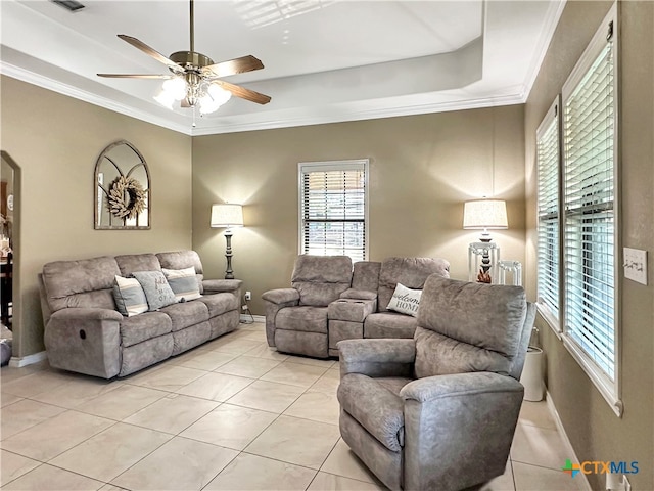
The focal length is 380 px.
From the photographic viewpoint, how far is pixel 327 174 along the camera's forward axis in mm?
5125

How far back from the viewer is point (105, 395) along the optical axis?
10.3 feet

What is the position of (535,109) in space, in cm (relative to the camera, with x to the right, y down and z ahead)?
(191, -124, 351)

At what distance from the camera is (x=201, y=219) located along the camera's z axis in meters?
5.86

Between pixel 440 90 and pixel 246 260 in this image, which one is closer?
pixel 440 90

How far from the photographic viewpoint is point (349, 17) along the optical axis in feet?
10.9

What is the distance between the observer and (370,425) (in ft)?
6.40

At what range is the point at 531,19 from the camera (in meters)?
2.74

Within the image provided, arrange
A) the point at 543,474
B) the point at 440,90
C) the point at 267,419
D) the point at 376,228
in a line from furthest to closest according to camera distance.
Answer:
1. the point at 376,228
2. the point at 440,90
3. the point at 267,419
4. the point at 543,474

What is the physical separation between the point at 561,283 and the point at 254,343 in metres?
3.32

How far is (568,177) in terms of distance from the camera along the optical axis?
7.75 feet

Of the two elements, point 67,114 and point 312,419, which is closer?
point 312,419

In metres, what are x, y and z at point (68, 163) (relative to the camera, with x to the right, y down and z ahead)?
(-2.76, -0.88, 4.12)

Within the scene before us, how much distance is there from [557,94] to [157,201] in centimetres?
473

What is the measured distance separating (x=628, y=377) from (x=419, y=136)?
12.2 ft

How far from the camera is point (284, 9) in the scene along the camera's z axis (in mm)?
3197

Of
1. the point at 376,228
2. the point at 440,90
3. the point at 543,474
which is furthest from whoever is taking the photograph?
the point at 376,228

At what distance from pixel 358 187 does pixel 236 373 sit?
2.69m

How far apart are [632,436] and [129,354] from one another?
356cm

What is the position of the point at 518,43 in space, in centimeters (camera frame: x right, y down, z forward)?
(154, -162, 309)

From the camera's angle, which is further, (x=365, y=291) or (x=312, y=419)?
(x=365, y=291)

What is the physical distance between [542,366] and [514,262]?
99cm

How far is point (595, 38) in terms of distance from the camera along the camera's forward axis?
5.79 feet
